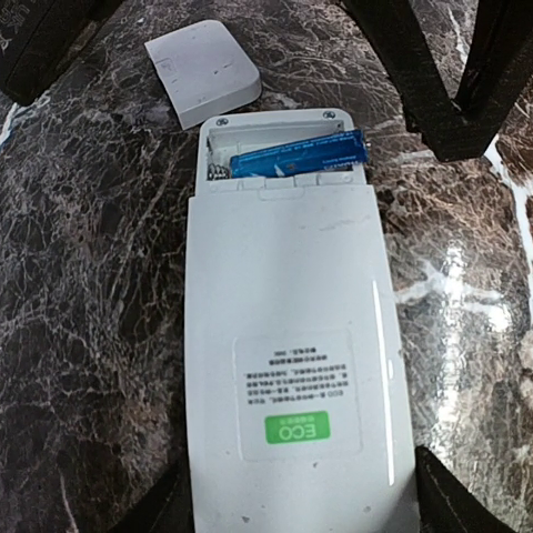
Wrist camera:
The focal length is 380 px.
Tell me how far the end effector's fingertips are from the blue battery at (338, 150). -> approx. 9.0 cm
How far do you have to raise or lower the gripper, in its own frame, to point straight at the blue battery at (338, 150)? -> up 7.5 cm
